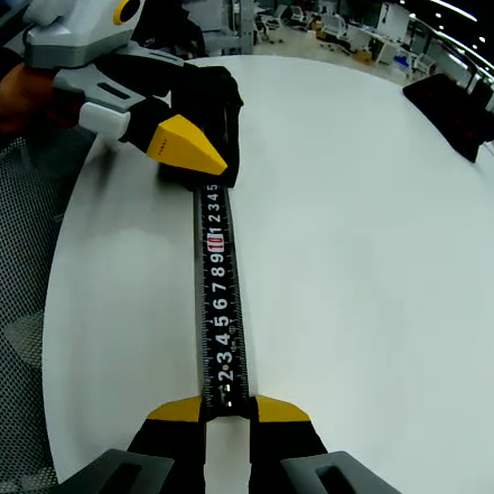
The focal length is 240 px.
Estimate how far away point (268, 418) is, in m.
0.081
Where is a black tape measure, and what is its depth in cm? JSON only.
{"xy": [224, 391], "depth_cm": 10.7}
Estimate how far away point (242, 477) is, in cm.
10.8
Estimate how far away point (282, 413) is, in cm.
8.3
